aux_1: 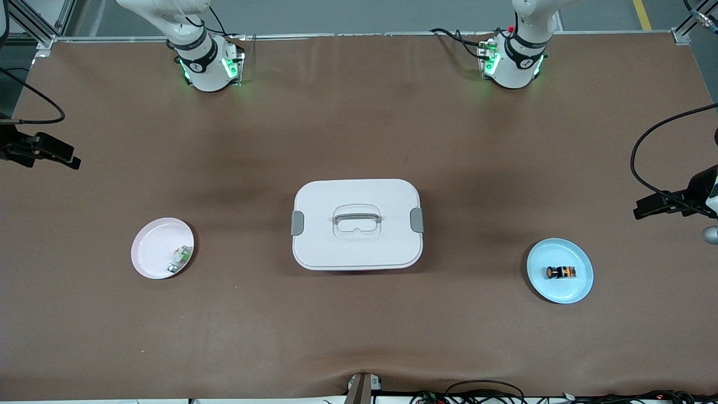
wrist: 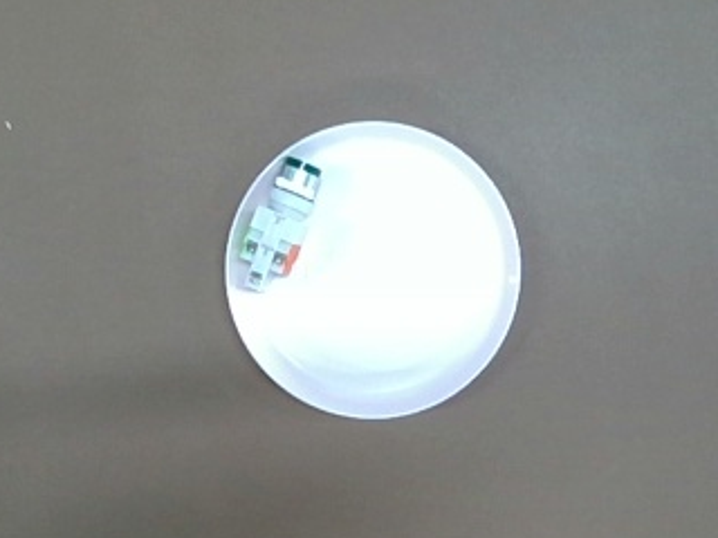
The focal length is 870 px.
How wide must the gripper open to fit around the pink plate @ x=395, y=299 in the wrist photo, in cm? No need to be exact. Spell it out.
nineteen centimetres

